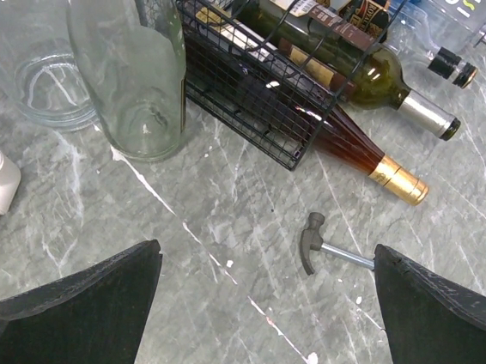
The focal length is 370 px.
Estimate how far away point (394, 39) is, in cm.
48.0
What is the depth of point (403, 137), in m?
0.480
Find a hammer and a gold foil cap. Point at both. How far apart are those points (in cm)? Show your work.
Hammer: at (311, 240), depth ~ 38.8 cm
Gold foil cap: at (392, 176), depth ~ 39.5 cm
Offset across the image ~ 11.1 cm
Depth offset = 39.5 - 38.8 = 0.7 cm
Distance = sqrt(offset across the image**2 + depth offset**2) = sqrt(11.1**2 + 0.7**2) = 11.1 cm
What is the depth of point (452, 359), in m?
0.083
